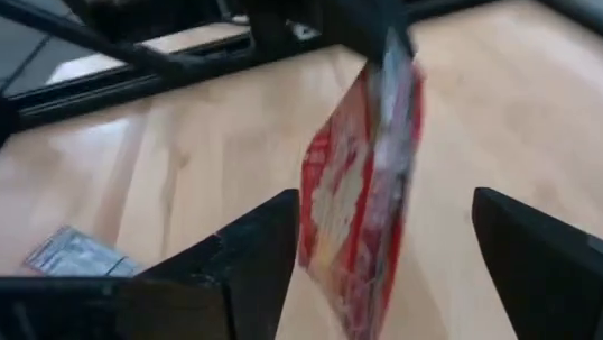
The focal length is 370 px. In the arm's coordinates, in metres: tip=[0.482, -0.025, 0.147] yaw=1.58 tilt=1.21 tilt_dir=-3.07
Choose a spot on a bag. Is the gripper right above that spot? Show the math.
Bag: pixel (365, 194)
Spot straight below the gripper: (385, 202)
Gap right in the picture ~ -0.006 m
Gap up in the picture ~ 0.004 m
Picture right, in the arm's axes = (cos(yaw), sin(yaw)) = (cos(1.58), sin(1.58)) = (-0.009, 1.000)
Picture up, in the arm's axes = (-sin(yaw), cos(yaw)) = (-1.000, -0.009)
Move = gap right * picture right + gap up * picture up = -0.006 * (-0.009, 1.000) + 0.004 * (-1.000, -0.009) = (-0.004, -0.006) m
New position = tip + move = (0.482, -0.025) + (-0.004, -0.006) = (0.478, -0.031) m
Length of the move = sqrt((-0.004)**2 + (-0.006)**2) = 0.007 m
Lined up (within 0.02 m)? 0.007 < 0.02, so yes
